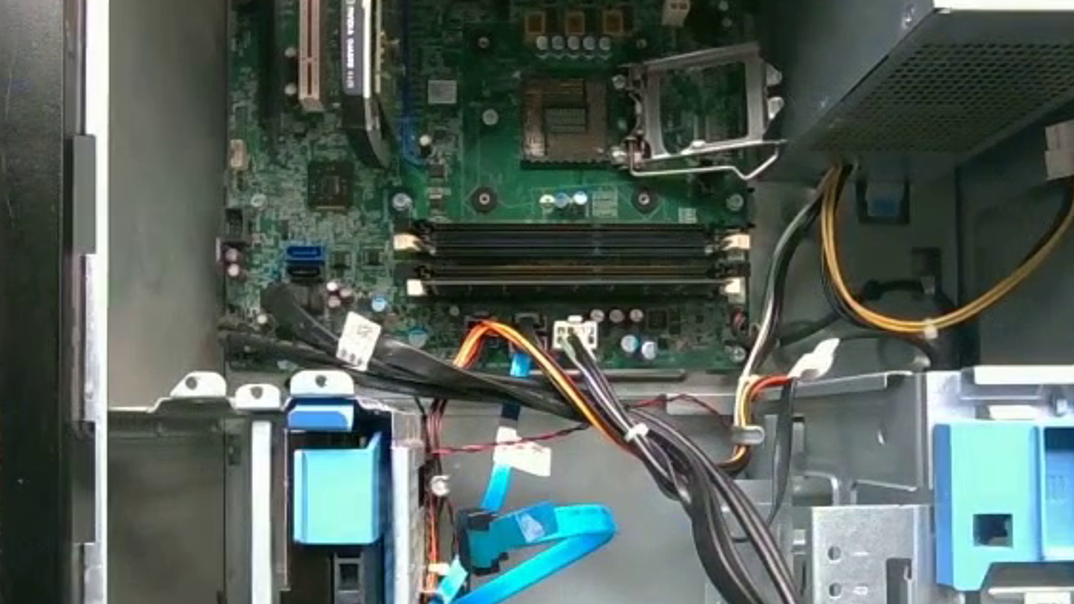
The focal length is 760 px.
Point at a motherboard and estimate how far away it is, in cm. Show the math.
Location: (476, 127)
Opposite edges: (229, 141), (756, 158)
Apparent span = √((756 − 229)² + (158 − 141)²) = 527 px
True span ≈ 24.0 cm
Distance from the camera = focal length × true span / apparent span = 760 × 24.0 / 527 = 34.6 cm
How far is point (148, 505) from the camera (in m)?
0.280
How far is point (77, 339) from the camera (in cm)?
19.8
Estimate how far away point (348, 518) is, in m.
0.211
